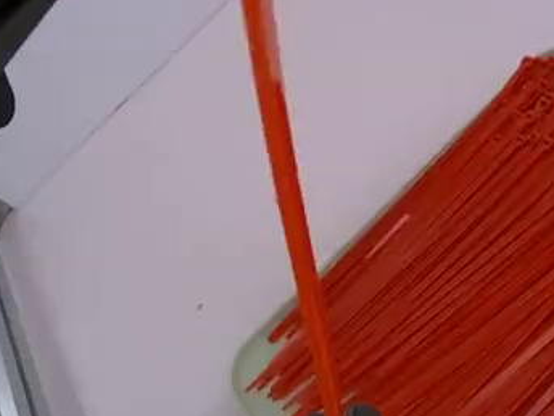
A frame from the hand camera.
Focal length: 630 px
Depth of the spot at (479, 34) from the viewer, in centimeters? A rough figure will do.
I'd estimate 55 cm.
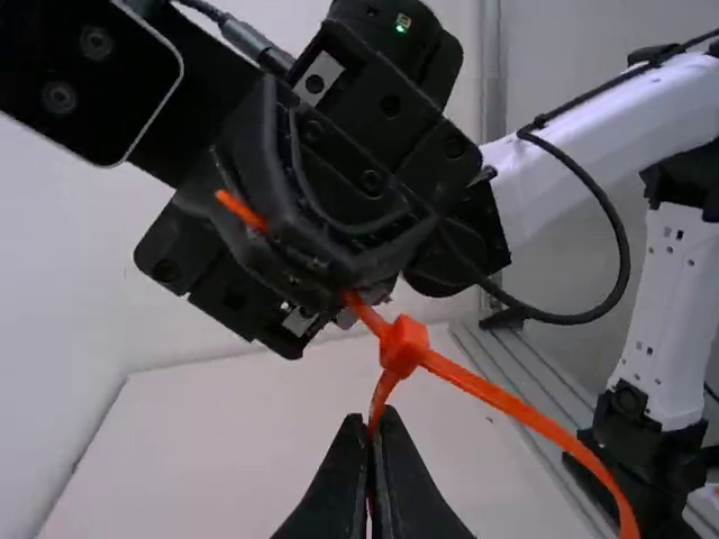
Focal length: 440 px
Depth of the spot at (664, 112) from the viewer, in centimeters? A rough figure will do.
I'd estimate 27 cm.
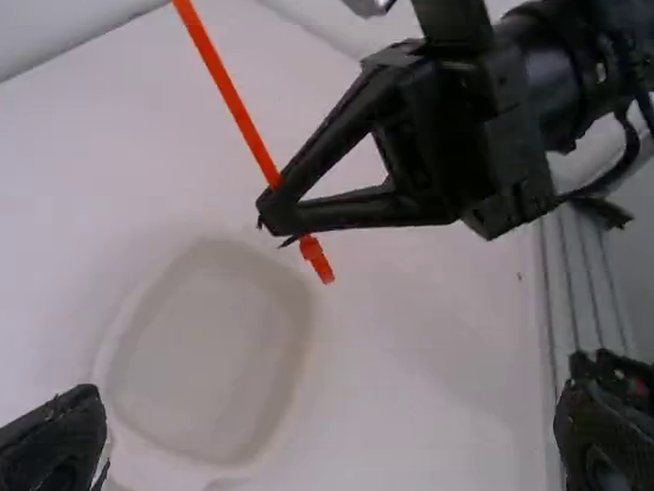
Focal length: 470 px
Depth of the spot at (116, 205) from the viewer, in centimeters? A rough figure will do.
I'd estimate 44 cm.
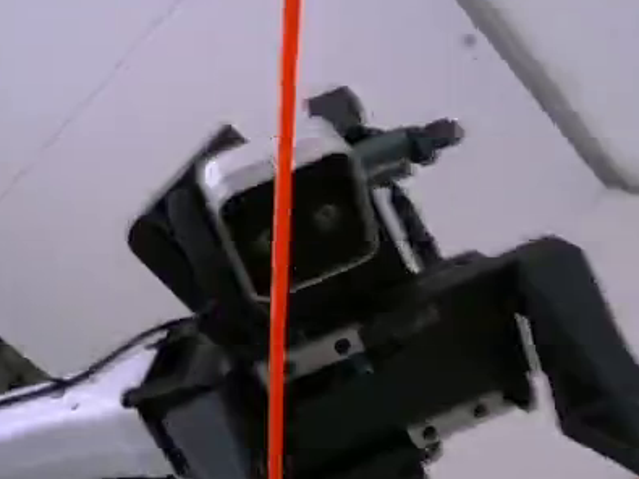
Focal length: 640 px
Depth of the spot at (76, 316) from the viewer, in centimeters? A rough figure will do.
I'd estimate 87 cm.
